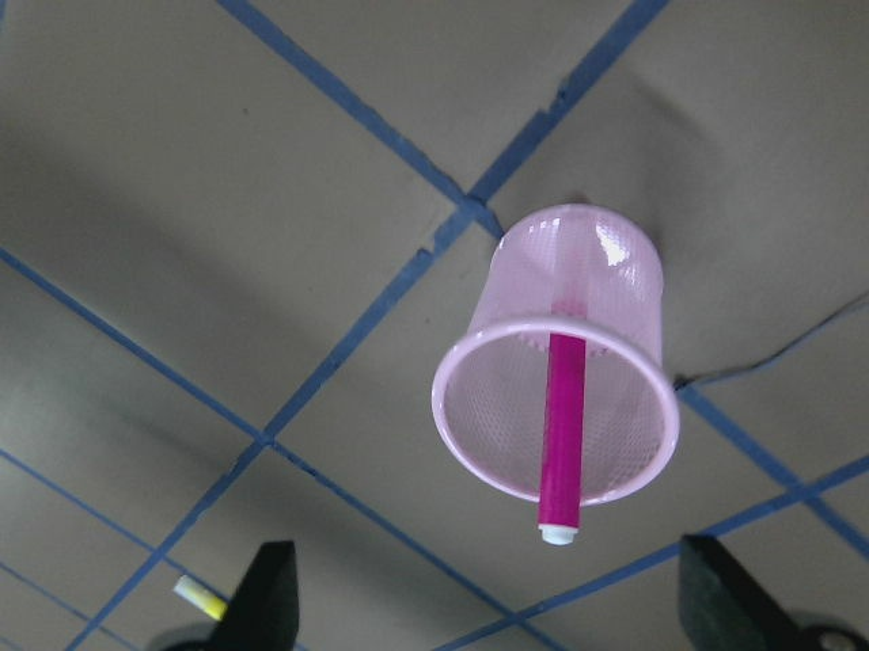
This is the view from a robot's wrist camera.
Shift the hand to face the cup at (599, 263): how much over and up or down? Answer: right: 2.0 in and up: 2.9 in
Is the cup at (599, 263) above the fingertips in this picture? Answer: yes
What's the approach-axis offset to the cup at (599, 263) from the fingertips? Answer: approximately 3.7 in
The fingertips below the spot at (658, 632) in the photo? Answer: no
